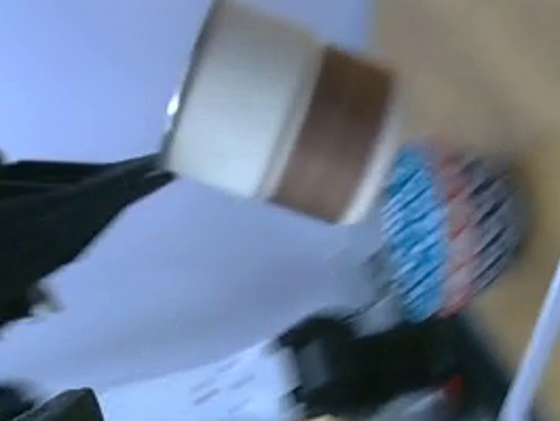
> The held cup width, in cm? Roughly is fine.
9 cm
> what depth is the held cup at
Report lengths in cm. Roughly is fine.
32 cm
